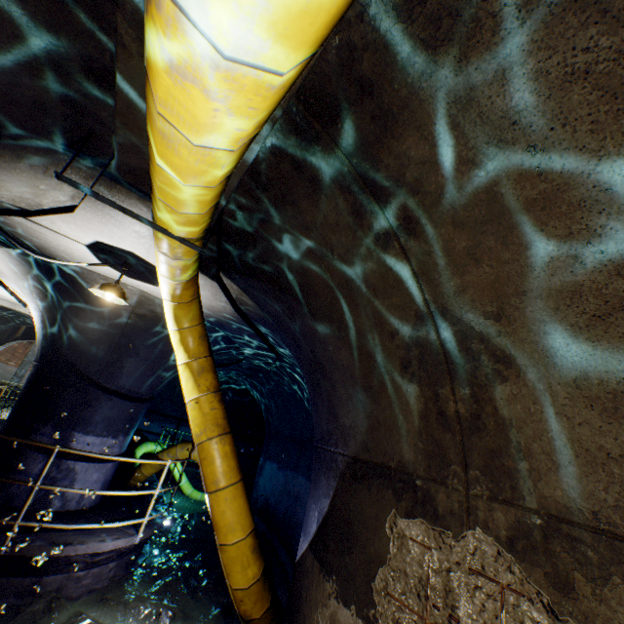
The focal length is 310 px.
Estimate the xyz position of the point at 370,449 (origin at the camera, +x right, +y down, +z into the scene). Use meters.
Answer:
(0.46, 1.10, 2.49)

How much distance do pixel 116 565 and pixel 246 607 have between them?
11.9ft

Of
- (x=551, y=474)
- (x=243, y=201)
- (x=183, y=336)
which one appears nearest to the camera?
(x=551, y=474)

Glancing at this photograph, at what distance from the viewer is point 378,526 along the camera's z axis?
2.24m

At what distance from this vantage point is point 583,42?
3.33 ft

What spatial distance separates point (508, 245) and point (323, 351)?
6.17 feet

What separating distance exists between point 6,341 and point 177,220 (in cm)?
1935

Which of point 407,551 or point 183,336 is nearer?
point 407,551

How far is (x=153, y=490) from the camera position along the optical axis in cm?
563

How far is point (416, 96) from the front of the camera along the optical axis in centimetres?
138

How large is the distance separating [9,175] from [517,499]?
4572 millimetres

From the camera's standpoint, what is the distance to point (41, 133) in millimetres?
2270

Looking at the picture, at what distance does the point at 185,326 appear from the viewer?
12.1 feet

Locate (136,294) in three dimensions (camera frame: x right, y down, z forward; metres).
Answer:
(-3.05, -0.30, 5.43)

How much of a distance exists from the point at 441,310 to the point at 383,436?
43.7 inches

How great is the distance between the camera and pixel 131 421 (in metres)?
6.66

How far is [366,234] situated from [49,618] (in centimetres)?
643

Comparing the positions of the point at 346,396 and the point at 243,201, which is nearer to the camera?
the point at 243,201

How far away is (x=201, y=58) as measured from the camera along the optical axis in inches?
30.0

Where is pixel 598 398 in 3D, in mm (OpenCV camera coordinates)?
(1220, 368, 1330)

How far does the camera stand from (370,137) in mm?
1628

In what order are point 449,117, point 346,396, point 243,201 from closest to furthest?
1. point 449,117
2. point 243,201
3. point 346,396
